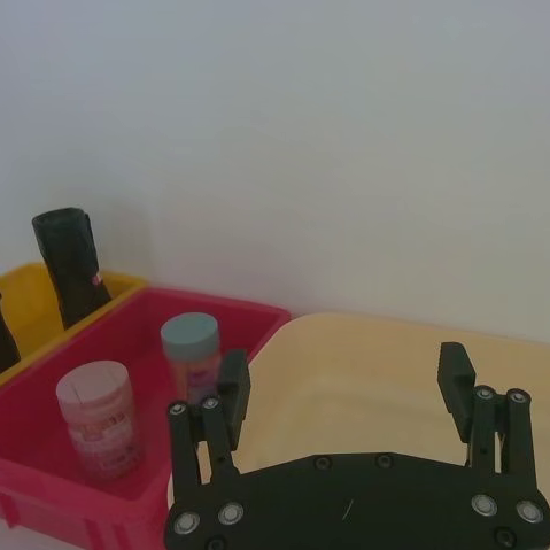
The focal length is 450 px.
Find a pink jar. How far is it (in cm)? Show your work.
Position in the image: (95, 390)
Opposite edges: (86, 365), (118, 475)
Apparent span = sqrt((118 - 86)**2 + (475 - 365)**2) = 115 px
Actual span ~ 8.8 cm
Depth = focal length * actual span / apparent span = 450 * 8.8 / 115 = 34.4 cm
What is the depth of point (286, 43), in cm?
35.8
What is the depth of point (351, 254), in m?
0.424
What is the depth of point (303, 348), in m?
0.424
